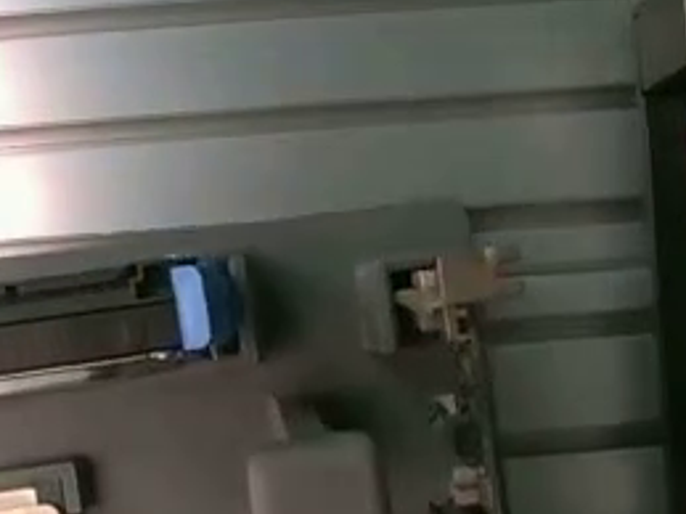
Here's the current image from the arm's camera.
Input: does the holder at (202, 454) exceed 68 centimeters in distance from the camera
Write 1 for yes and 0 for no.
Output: 0
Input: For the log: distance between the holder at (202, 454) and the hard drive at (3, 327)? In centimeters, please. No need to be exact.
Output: ~16 centimeters
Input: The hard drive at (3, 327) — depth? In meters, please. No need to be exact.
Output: The hard drive at (3, 327) sits about 0.21 meters away.
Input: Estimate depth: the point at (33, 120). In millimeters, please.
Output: Maybe 362 millimeters.
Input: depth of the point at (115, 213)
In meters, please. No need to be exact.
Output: Roughly 0.36 meters.
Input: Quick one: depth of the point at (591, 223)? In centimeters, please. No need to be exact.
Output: It's about 38 centimeters away.
